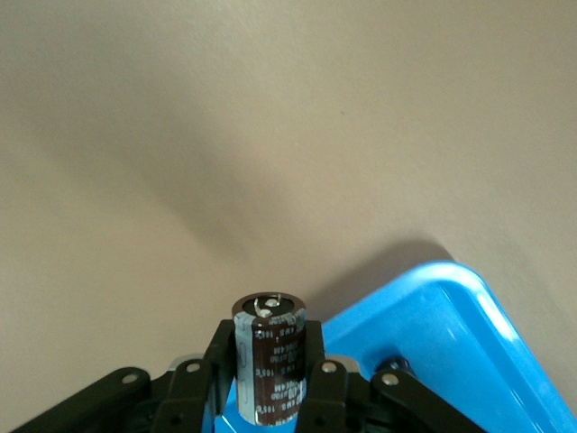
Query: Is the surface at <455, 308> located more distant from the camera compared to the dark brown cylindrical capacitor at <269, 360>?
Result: yep
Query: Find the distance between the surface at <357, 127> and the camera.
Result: around 251 mm
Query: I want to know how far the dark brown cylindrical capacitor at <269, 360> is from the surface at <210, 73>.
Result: around 205 mm
